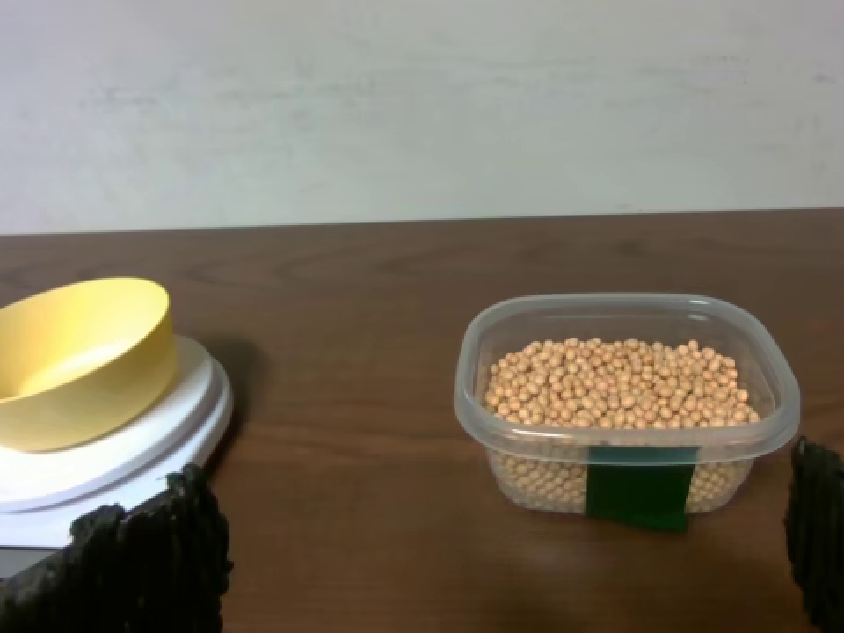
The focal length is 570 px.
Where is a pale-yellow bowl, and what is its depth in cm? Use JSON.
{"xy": [99, 377], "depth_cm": 28.2}
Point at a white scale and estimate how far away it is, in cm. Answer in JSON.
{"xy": [13, 494], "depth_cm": 28.9}
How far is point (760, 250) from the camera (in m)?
0.525
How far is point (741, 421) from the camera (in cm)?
26.8
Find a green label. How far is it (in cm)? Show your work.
Pixel: (633, 493)
Opposite edges: (587, 484), (689, 490)
Size in the image = √((689 − 587)² + (490 − 484)²) = 102 px
True size ≈ 4.6 cm
Depth = focal length × true size / size in the image = 570 × 4.6 / 102 = 25.7 cm
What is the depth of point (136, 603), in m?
0.070
